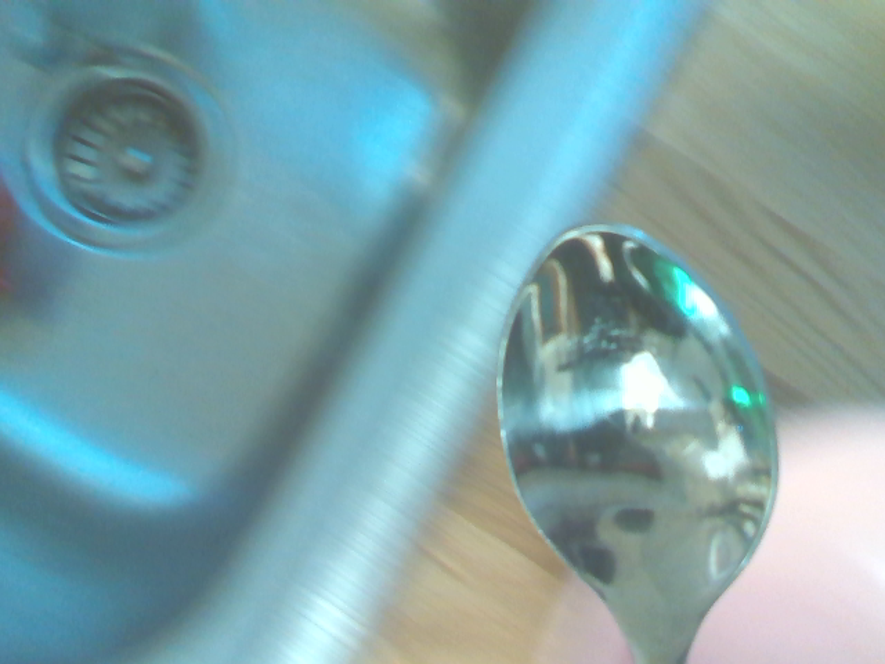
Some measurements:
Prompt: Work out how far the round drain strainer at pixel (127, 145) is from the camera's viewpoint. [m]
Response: 0.485 m.

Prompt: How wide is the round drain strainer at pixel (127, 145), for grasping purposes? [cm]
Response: 8.0 cm.

